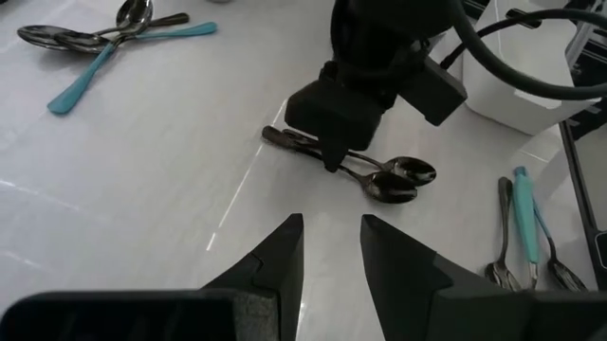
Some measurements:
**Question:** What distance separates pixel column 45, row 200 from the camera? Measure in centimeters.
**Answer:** Pixel column 45, row 200 is at a depth of 24.5 cm.

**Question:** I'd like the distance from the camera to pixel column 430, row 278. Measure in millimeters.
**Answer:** Pixel column 430, row 278 is at a depth of 62 mm.

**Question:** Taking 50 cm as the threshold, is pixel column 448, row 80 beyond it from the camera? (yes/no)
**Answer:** No.

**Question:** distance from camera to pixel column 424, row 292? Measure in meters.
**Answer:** Pixel column 424, row 292 is at a depth of 0.061 m.

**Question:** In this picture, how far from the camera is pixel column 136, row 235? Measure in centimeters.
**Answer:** The camera is separated from pixel column 136, row 235 by 24.9 cm.

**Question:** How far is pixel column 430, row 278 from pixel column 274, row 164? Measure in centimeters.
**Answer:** The real-world distance between pixel column 430, row 278 and pixel column 274, row 164 is approximately 25.9 cm.

